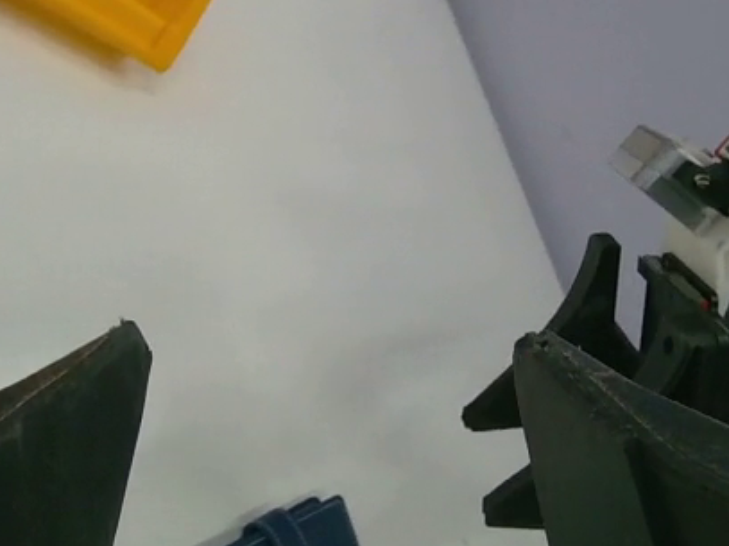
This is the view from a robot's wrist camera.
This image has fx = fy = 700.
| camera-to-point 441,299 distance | 63.2 cm |
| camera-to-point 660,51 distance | 81.4 cm |
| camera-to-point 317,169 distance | 55.9 cm |
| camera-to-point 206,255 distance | 43.1 cm |
